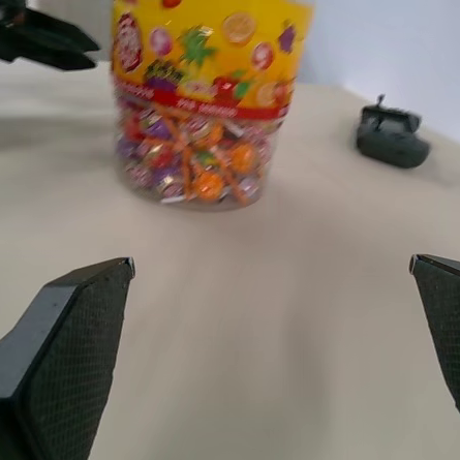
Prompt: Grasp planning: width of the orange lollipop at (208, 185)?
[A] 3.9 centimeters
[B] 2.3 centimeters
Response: B

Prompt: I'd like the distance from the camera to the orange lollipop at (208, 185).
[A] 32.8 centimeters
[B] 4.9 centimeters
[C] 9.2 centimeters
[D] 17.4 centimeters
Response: A

